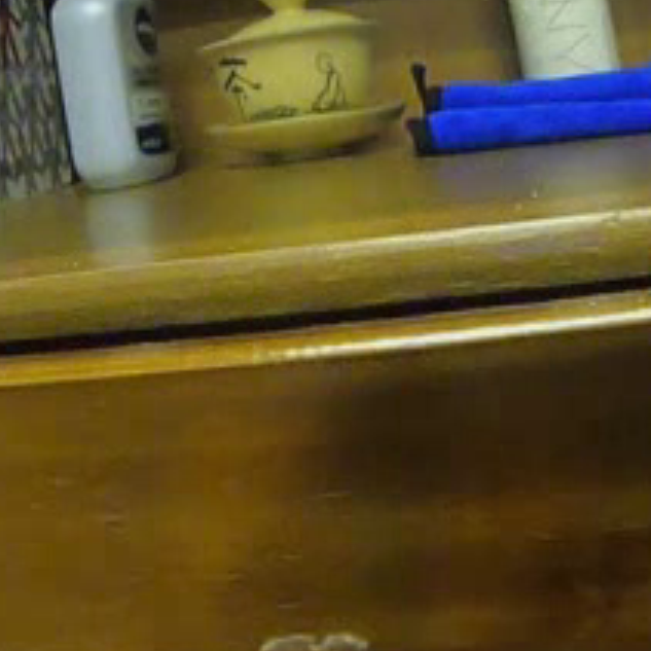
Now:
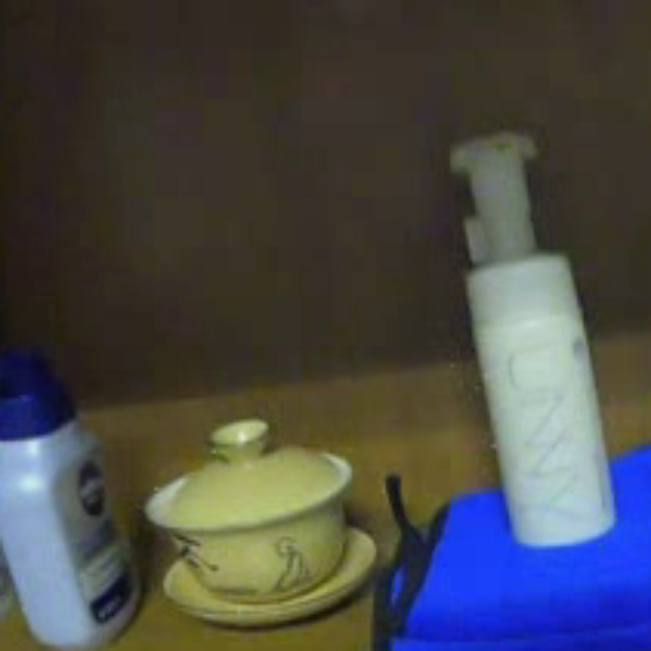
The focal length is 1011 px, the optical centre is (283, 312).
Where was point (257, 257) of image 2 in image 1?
out of view
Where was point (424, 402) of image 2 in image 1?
[445, 21]
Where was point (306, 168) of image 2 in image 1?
out of view
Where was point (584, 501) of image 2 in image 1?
[593, 54]
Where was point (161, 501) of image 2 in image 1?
[209, 47]
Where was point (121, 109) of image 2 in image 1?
out of view
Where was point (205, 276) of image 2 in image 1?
out of view
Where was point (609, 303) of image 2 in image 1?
out of view
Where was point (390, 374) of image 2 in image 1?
out of view
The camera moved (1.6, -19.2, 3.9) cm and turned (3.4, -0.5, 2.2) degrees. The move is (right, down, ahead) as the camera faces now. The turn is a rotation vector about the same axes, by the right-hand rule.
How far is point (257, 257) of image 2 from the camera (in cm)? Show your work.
In image 1: out of view, so can't triangulate
Estimated depth ≈ 47.8 cm
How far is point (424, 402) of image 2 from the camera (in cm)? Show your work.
In image 1: (445, 21)
Lens distortion: too large to triangulate
Estimated depth ≈ 47.7 cm
